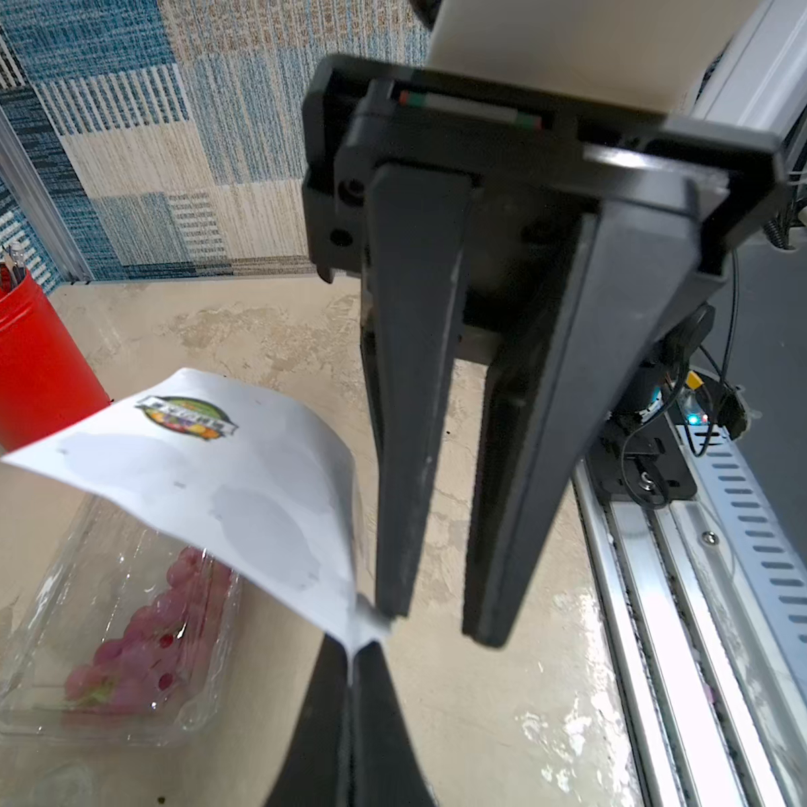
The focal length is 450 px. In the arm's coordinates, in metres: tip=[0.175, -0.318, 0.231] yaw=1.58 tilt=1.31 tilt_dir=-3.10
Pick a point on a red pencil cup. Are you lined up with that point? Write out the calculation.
Red pencil cup: at (8, 362)
Going straight down, the gripper lands at: (357, 646)
Gap right in the picture ~ -0.315 m
Gap up in the picture ~ 0.269 m
Picture right, in the arm's axes = (cos(yaw), sin(yaw)) = (cos(1.58), sin(1.58)) = (-0.009, 1.000)
Picture up, in the arm's axes = (-sin(yaw), cos(yaw)) = (-1.000, -0.009)
Move = gap right * picture right + gap up * picture up = -0.315 * (-0.009, 1.000) + 0.269 * (-1.000, -0.009) = (-0.266, -0.317) m
Goal = tip + move = (0.175, -0.318) + (-0.266, -0.317) = (-0.091, -0.635) m
Length of the move = sqrt((-0.266)**2 + (-0.317)**2) = 0.414 m
Lined up (within 0.02 m)? 0.414 >= 0.02, so no
